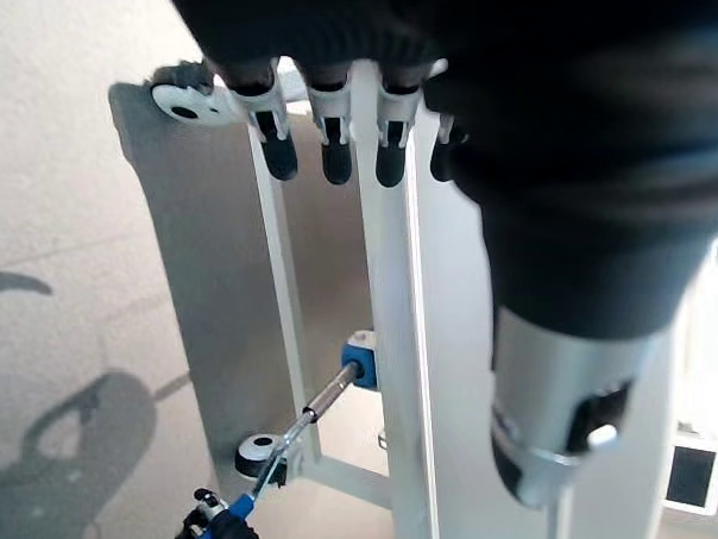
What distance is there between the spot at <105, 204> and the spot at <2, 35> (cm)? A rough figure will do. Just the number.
22

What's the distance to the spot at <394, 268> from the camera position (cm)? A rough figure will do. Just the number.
35

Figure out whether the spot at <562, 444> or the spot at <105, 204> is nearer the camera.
spot at <562, 444>

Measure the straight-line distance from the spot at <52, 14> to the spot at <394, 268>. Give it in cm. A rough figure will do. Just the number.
56

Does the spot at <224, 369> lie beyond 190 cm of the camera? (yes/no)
no

